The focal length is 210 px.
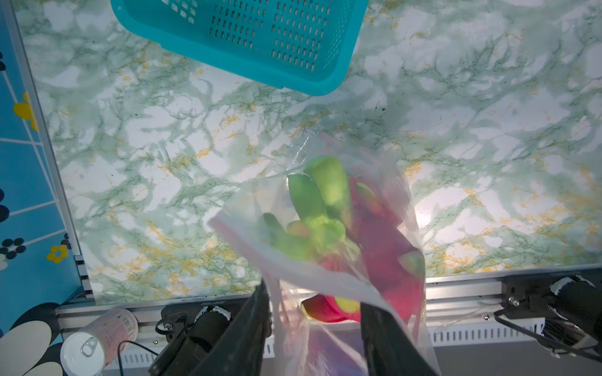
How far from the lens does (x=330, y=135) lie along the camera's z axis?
1.095 ft

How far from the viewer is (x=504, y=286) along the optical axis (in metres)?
0.361

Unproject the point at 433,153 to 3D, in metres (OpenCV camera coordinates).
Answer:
(0.195, -0.034, 0.334)

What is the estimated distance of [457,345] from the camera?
384mm

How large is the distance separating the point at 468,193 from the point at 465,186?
1.3 centimetres

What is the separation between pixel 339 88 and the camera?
322 millimetres

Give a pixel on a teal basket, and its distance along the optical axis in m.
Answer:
[261, 38], 0.313 m

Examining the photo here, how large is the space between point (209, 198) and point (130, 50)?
0.244m

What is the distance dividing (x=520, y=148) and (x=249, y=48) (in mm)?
443

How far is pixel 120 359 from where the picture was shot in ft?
1.375

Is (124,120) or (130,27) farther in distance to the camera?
(124,120)

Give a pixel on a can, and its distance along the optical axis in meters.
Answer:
(94, 342), 0.358 meters

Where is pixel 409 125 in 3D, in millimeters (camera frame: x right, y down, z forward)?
(154, -75, 328)

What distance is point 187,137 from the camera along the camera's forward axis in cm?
34.1

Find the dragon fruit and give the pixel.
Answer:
(384, 248)

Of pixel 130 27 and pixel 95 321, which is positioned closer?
pixel 130 27

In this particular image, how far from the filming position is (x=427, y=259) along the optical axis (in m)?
0.361

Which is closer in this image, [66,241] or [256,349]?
[256,349]

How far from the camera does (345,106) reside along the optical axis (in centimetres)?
32.6

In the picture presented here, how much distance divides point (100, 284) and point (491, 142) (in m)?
0.717
